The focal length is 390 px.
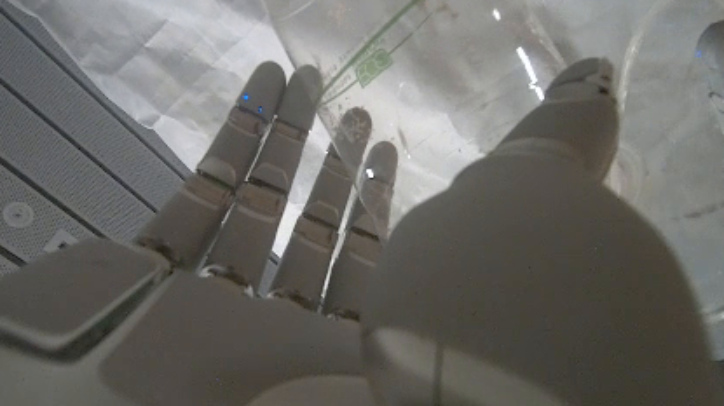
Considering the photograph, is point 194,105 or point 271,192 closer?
point 271,192

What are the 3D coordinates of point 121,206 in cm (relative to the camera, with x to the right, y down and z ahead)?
(-83.0, 1.1, 123.3)

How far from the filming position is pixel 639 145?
1.799 feet

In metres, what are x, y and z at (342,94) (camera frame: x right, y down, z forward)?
(-0.007, -0.034, 0.132)

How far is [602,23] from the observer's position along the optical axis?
0.482 metres

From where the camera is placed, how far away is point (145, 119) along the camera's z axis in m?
0.644

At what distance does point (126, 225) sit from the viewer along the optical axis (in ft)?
4.046

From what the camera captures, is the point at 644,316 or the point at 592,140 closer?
the point at 644,316

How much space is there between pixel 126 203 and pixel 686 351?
4.827 ft

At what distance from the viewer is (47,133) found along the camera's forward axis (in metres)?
1.103

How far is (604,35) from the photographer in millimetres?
488

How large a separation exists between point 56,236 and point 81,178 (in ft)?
0.619

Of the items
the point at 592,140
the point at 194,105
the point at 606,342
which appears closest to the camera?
the point at 606,342

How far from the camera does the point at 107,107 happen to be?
1259 mm

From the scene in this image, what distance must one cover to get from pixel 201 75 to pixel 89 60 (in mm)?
202

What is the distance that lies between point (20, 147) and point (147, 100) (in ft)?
2.515

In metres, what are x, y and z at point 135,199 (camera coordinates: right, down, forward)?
(-0.802, -0.012, 1.273)

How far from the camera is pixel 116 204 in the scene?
122.2 cm

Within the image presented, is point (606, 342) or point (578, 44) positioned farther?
point (578, 44)

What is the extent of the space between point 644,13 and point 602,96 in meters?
0.470

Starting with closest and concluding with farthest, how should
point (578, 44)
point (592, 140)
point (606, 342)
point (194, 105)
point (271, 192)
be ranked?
1. point (606, 342)
2. point (592, 140)
3. point (271, 192)
4. point (578, 44)
5. point (194, 105)

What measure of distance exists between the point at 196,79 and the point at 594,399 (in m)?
0.675

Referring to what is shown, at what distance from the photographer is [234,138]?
12.6 centimetres
